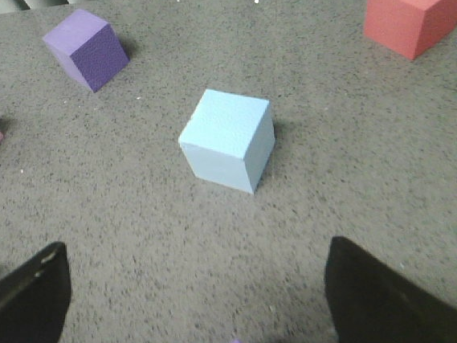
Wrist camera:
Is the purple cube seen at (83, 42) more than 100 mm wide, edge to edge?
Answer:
no
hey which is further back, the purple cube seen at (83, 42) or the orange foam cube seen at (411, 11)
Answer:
the purple cube
